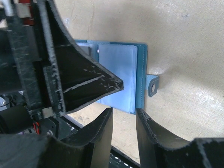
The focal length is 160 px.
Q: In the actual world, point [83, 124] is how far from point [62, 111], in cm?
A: 18.4 centimeters
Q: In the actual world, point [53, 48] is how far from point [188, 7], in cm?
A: 14.5 centimeters
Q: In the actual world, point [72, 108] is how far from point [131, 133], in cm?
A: 13.6 centimeters
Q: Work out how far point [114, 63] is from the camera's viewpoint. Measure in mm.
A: Estimated at 229 millimeters.
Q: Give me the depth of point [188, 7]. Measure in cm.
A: Maybe 17.0 centimeters.
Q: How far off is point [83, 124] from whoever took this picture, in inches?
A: Estimated at 12.9 inches.
